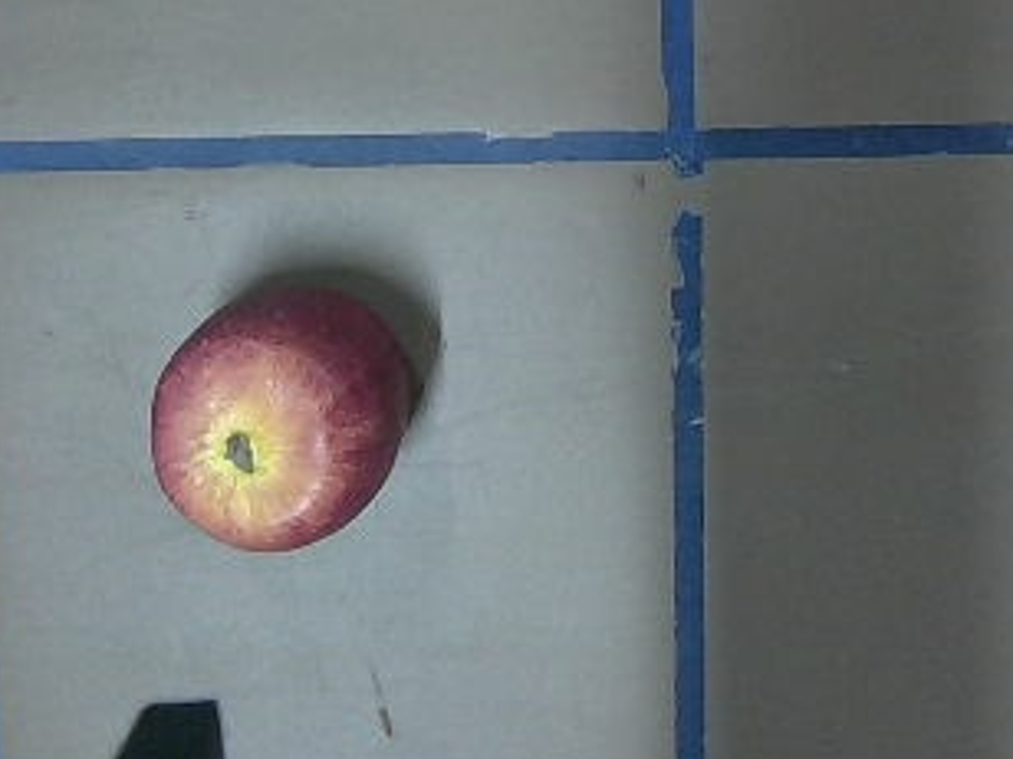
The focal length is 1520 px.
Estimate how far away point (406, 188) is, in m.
0.491
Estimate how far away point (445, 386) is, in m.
0.500
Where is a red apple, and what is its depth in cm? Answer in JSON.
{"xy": [284, 402], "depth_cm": 43.7}
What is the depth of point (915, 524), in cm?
50.2
